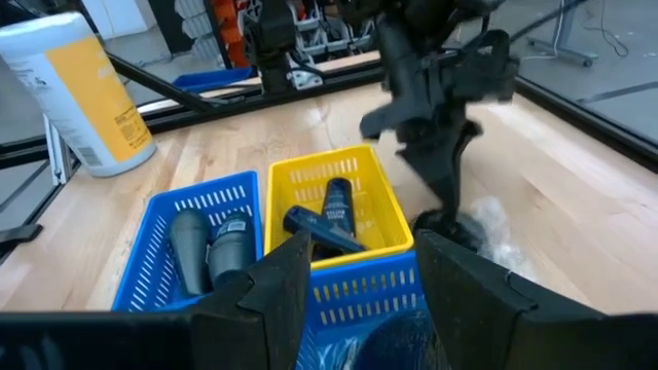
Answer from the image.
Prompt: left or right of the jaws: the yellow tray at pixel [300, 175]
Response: left

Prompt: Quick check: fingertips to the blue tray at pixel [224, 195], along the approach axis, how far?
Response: 23.5 cm

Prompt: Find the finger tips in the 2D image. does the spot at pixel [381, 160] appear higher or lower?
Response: higher

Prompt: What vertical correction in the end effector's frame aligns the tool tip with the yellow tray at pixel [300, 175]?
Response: down by 6.0 cm

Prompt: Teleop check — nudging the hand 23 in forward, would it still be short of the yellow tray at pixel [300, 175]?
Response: no

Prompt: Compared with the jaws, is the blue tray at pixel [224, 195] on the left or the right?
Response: left

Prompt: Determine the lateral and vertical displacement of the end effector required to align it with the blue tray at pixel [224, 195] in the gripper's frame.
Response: left by 12.5 cm, down by 7.8 cm

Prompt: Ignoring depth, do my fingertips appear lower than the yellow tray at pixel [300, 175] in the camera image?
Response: yes

